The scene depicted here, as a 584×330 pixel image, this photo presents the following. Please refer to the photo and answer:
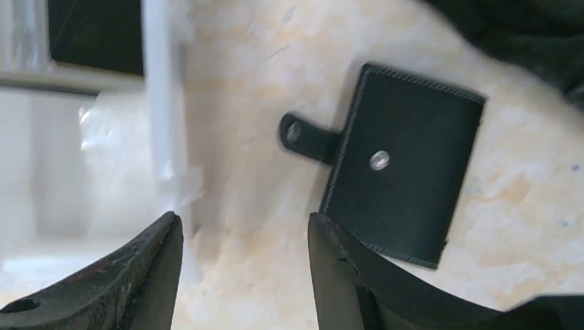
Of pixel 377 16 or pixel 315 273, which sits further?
pixel 377 16

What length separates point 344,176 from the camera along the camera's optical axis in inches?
10.12

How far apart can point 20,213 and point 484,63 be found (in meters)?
0.304

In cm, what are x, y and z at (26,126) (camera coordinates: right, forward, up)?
(-16.9, 26.8, 2.5)

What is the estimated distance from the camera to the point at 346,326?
9.5 centimetres

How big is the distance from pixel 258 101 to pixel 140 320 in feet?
0.647

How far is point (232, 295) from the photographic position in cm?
27.4

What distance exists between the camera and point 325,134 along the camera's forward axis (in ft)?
0.856

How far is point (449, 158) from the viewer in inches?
10.27

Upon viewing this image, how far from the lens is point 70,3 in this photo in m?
0.197

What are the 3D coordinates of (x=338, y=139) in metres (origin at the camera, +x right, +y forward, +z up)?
(0.026, 0.263, 0.015)

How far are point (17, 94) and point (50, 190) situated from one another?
0.212 feet

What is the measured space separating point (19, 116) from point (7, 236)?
7.5 cm

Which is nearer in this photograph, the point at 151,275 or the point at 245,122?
the point at 151,275

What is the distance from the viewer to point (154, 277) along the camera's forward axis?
102mm

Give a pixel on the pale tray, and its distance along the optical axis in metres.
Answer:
[168, 64], 0.197 metres

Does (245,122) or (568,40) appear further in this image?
(245,122)

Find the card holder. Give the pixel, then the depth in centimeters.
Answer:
[403, 166], 25.8 centimeters

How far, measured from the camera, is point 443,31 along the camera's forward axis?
0.906 ft
